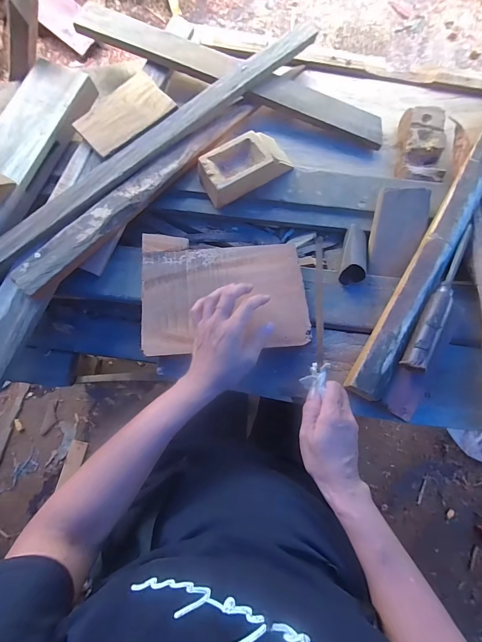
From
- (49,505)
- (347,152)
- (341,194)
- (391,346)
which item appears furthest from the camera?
(347,152)

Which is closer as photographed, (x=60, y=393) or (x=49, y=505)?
(x=49, y=505)

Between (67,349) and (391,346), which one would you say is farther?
(67,349)

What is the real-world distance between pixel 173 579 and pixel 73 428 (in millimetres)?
1027

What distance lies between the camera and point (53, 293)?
48.4 centimetres

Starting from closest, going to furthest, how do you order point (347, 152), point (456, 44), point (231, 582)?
point (231, 582), point (347, 152), point (456, 44)

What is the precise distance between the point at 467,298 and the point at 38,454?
1277mm

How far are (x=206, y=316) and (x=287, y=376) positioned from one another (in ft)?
0.510

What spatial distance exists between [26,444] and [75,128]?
1.047 metres

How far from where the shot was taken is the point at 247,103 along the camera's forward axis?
22.08 inches

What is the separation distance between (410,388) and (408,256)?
20.5 centimetres

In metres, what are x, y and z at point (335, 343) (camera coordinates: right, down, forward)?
(0.143, 0.035, 0.487)

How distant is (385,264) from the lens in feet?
1.674

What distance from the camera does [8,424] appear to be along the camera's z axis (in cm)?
110.5

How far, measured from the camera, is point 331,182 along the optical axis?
1.765 ft

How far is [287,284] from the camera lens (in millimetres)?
476

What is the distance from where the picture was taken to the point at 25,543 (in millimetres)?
287

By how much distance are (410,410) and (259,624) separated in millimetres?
320

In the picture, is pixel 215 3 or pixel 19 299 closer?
pixel 19 299

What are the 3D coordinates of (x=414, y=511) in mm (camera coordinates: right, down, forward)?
(563, 621, 1046)

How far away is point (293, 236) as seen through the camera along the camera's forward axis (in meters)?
0.554

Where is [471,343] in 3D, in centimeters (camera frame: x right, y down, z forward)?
(34.5, 3.4, 48.0)

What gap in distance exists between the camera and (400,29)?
152.2 centimetres
